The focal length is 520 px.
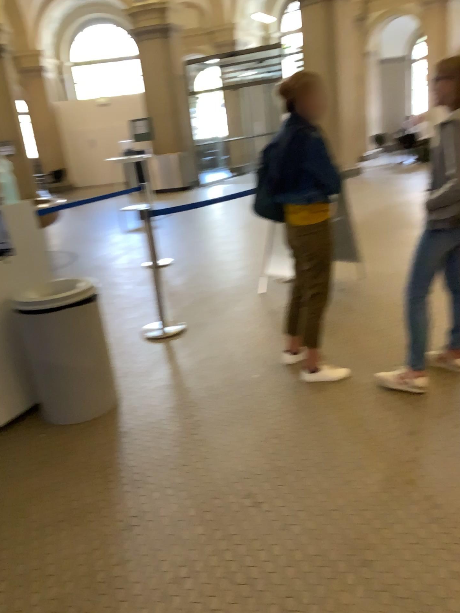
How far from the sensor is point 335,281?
4.74 meters

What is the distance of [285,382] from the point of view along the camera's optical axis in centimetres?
303

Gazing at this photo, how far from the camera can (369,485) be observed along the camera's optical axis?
6.95 ft

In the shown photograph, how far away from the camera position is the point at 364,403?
2711 millimetres

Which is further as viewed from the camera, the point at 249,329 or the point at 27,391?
the point at 249,329

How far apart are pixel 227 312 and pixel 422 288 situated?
1912mm

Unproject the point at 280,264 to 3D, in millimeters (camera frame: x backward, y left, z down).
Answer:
(-4956, -485, -408)

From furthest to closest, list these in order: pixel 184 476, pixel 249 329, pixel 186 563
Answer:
pixel 249 329
pixel 184 476
pixel 186 563

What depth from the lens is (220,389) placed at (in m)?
3.04

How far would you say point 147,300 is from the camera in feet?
15.6

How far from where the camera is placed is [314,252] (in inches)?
112

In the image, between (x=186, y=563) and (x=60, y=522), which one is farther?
(x=60, y=522)

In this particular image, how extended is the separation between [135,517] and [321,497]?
0.75 m

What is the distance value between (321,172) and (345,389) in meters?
1.19

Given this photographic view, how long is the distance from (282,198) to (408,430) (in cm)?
134

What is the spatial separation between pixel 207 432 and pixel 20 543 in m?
0.97

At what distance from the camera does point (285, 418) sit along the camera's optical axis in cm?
267

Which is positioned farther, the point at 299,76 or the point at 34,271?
the point at 34,271

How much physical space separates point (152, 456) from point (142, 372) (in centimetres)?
99

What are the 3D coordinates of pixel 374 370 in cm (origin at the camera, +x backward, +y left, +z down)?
(-306, -86, 38)

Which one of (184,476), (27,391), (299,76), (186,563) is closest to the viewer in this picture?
(186,563)

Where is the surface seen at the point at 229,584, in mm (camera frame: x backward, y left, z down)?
(-1723, 0, 929)

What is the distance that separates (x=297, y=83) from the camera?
257cm
